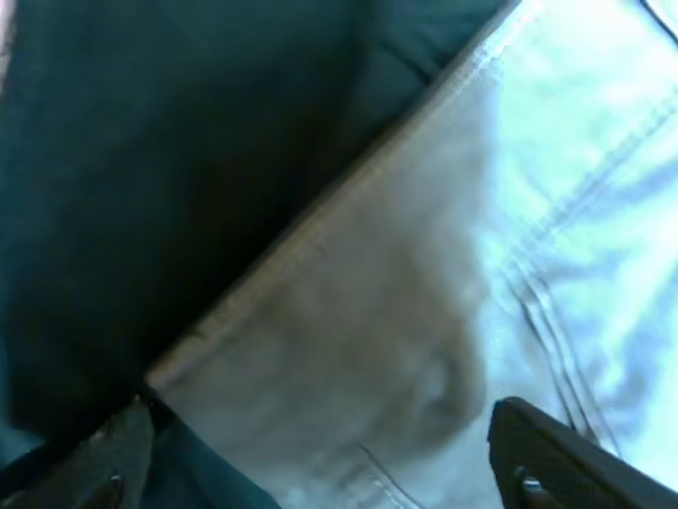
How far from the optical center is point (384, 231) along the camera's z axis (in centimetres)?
9.9

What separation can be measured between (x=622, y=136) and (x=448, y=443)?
79 mm

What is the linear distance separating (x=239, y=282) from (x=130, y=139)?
3.7 cm

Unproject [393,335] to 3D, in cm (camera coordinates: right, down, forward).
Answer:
(1.2, 1.8, 10.1)

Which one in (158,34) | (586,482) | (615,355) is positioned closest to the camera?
(586,482)

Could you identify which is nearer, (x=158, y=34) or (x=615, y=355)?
(x=158, y=34)

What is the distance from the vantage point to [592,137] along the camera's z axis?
103 millimetres

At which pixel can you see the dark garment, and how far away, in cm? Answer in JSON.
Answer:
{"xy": [140, 184], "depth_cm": 9.3}

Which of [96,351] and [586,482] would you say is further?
[96,351]

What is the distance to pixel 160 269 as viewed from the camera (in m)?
0.097

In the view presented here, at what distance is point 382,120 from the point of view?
9.8cm

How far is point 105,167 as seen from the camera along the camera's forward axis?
9.1 cm

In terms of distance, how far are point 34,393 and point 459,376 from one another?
0.094 meters

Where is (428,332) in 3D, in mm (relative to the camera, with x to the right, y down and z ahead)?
(20, 17, 103)

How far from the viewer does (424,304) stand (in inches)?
4.03

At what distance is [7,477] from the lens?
0.192ft

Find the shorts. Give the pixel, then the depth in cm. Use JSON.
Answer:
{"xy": [465, 242], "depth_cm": 10.2}

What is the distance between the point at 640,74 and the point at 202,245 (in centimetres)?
10.3

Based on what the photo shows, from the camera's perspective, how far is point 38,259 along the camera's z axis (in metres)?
0.092
